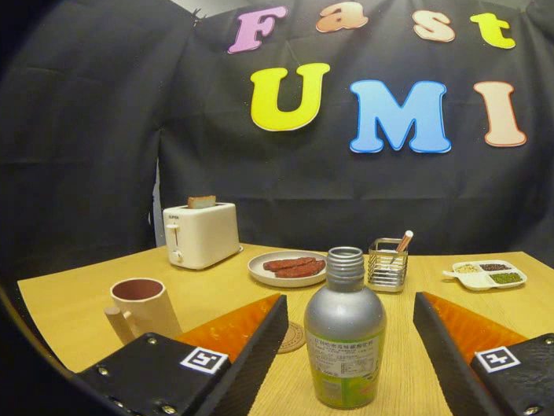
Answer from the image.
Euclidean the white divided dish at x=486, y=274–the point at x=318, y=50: 98.7 centimeters
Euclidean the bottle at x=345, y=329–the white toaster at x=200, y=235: 51.8 centimeters
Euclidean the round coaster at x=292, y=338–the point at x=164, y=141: 110.9 centimeters
